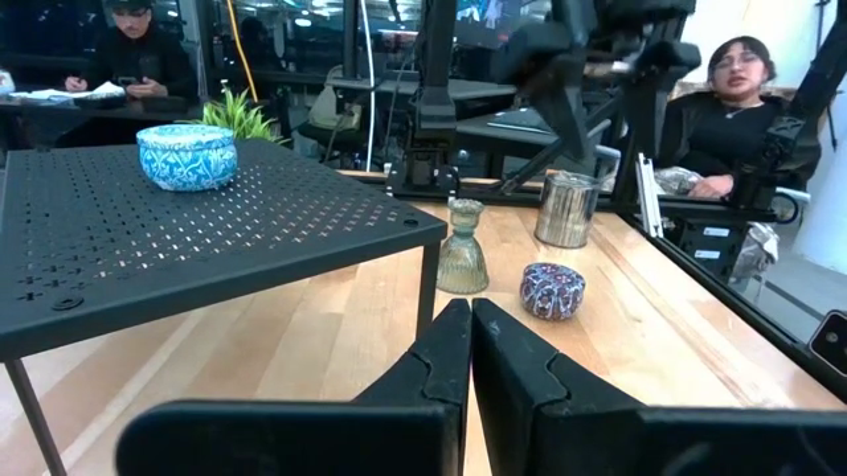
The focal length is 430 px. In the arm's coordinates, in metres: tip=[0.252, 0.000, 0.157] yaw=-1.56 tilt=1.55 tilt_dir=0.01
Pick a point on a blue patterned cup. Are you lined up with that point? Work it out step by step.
Blue patterned cup: at (187, 151)
Where the gripper would land if lowered straight down: below the picture
Gap right in the picture ≈ -0.172 m
Gap up in the picture ≈ 0.191 m
Picture right, in the arm's axes = (cos(yaw), sin(yaw)) = (cos(-1.56), sin(-1.56)) = (0.011, -1.000)
Picture up, in the arm's axes = (-sin(yaw), cos(yaw)) = (1.000, 0.011)
Move = gap right × picture right + gap up × picture up = -0.172 × (0.011, -1.000) + 0.191 × (1.000, 0.011) = (0.189, 0.174) m
Goal = tip + move = (0.252, 0.000) + (0.189, 0.174) = (0.441, 0.174) m
Distance to move = √(0.189² + 0.174²) = 0.257 m
Lined up (within 0.02 m)? 0.257 ≥ 0.02, so no
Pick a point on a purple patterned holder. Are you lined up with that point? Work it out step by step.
Purple patterned holder: at (553, 283)
Where the gripper would land if lowered straight down: below the picture
Gap right in the picture ≈ 0.122 m
Gap up in the picture ≈ 0.279 m
Picture right, in the arm's axes = (cos(yaw), sin(yaw)) = (cos(-1.56), sin(-1.56)) = (0.011, -1.000)
Picture up, in the arm's axes = (-sin(yaw), cos(yaw)) = (1.000, 0.011)
Move = gap right × picture right + gap up × picture up = 0.122 × (0.011, -1.000) + 0.279 × (1.000, 0.011) = (0.280, -0.119) m
Goal = tip + move = (0.252, 0.000) + (0.280, -0.119) = (0.532, -0.119) m
Distance to move = √(0.280² + (-0.119)²) = 0.304 m
Lined up (within 0.02 m)? 0.304 ≥ 0.02, so no
